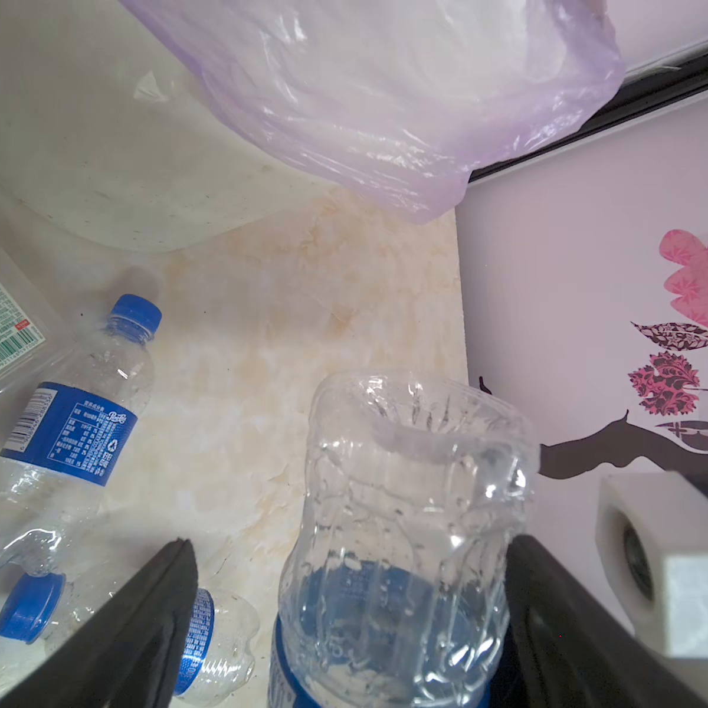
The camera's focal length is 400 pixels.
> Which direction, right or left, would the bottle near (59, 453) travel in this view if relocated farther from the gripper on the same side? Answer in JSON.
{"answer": "left"}
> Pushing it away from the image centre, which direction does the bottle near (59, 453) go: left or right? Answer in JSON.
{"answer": "left"}
